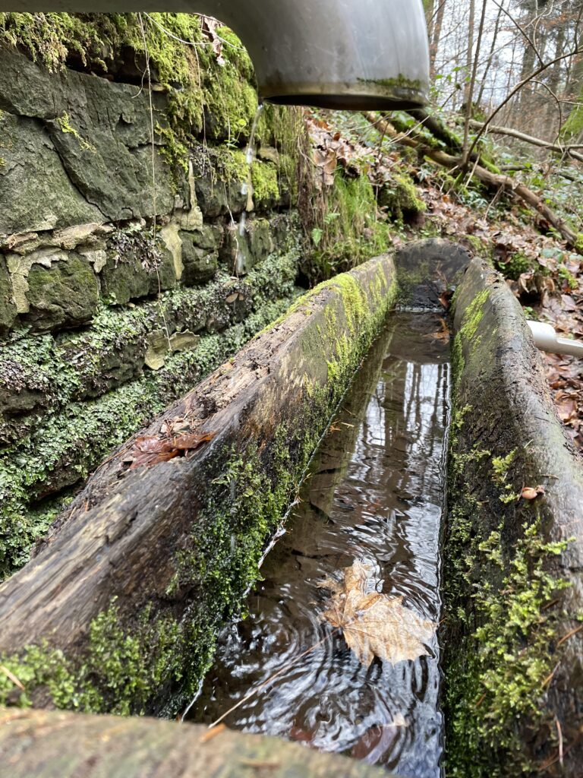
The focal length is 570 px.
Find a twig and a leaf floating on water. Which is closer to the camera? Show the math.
Twig: at (272, 678), depth ~ 52.2 cm
Leaf floating on water: at (376, 618), depth ~ 57.8 cm
Depths: 52.2 < 57.8
Answer: twig
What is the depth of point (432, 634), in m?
0.570
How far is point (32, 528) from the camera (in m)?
0.696
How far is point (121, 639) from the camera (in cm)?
42.8
